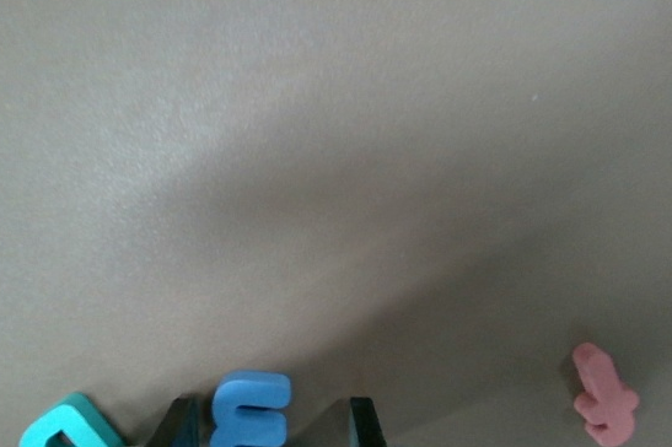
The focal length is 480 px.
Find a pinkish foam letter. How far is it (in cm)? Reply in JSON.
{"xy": [605, 398], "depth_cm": 15.1}
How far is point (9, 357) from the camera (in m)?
0.152
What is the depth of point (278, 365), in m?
0.155
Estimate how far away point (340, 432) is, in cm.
15.9
